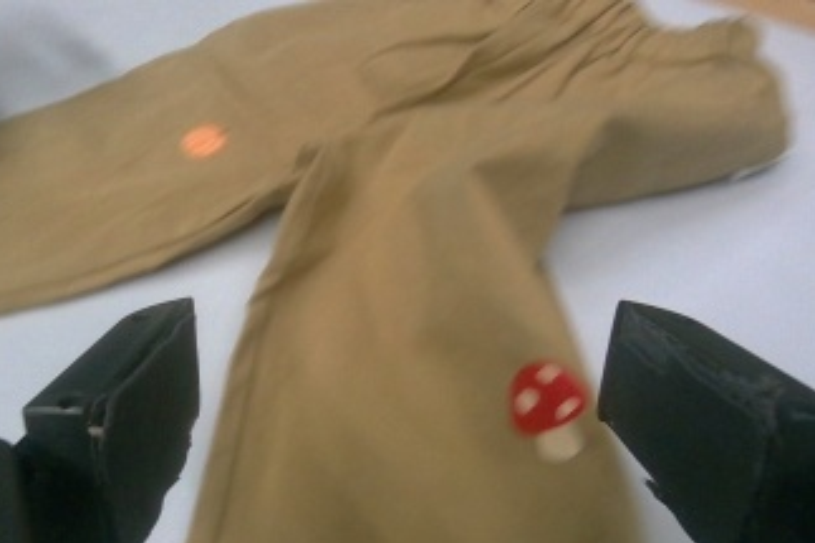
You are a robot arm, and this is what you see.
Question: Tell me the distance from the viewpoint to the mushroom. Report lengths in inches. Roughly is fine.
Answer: 6

